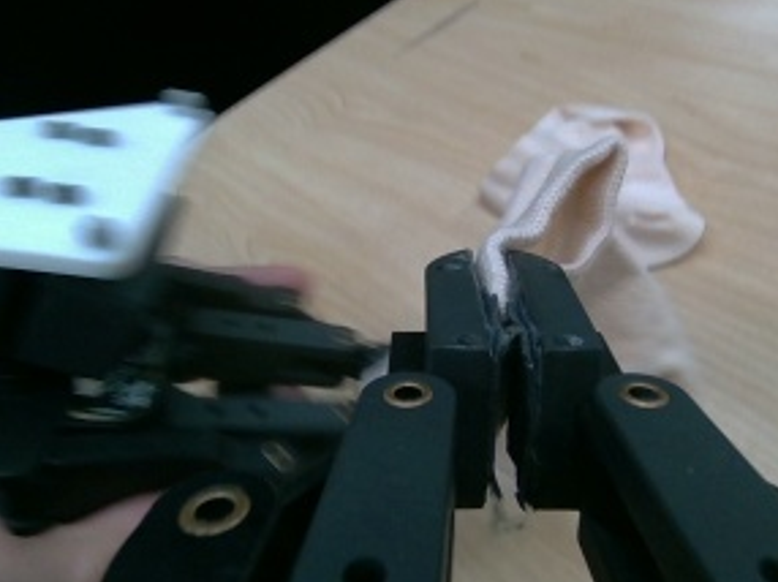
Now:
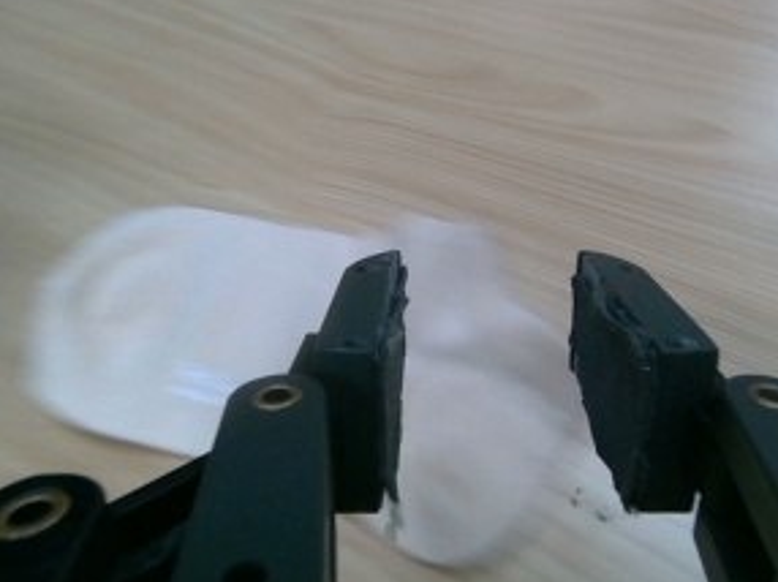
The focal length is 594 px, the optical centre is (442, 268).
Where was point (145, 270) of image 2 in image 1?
hidden
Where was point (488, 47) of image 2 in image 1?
out of view
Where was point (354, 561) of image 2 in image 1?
hidden
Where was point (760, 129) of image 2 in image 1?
out of view
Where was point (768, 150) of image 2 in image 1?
out of view
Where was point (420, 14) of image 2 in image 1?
out of view
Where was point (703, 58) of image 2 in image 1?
out of view
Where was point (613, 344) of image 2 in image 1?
on the gripper
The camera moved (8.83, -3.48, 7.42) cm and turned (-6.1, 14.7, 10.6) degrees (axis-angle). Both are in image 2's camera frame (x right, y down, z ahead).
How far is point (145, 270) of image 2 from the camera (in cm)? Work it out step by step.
Same point in image 1: hidden, so can't triangulate
Depth by eye ≈ 21.7 cm
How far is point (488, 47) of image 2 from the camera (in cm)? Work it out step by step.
Same point in image 1: out of view, so can't triangulate
Depth by eye ≈ 25.2 cm
